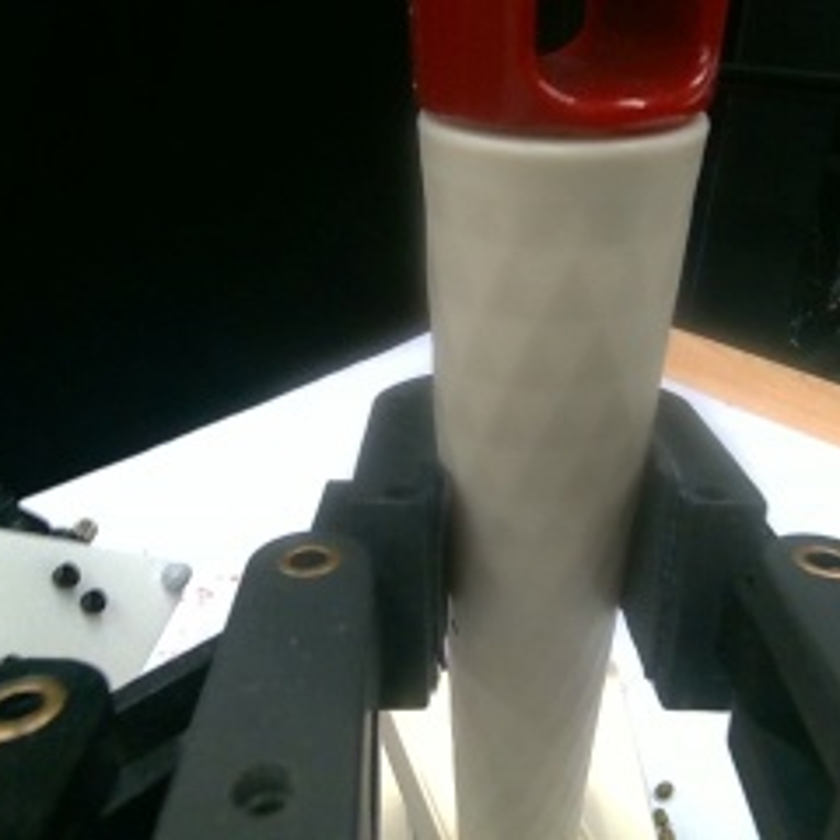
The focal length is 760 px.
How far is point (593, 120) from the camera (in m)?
0.06
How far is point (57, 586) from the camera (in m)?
0.13
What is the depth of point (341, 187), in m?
1.19
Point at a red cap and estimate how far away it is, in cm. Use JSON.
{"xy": [621, 82], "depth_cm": 6.1}
